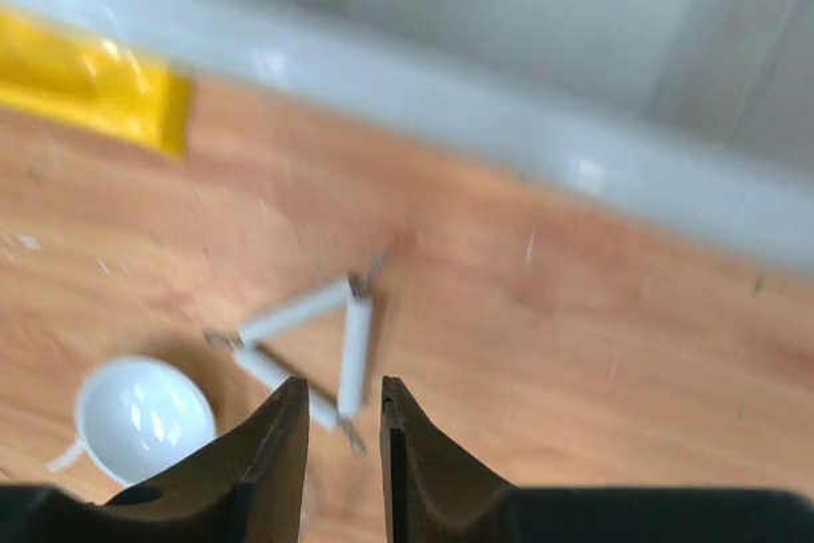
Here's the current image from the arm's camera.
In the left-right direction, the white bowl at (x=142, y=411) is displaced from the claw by 10 cm left.
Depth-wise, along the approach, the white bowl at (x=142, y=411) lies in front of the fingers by 5 cm.
